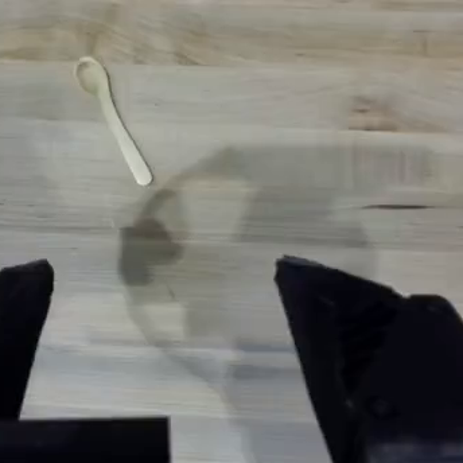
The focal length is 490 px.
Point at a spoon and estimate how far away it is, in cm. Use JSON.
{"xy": [90, 73], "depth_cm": 38.7}
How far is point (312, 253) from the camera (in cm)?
39.4
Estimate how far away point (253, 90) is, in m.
0.385
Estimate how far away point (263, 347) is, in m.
0.403
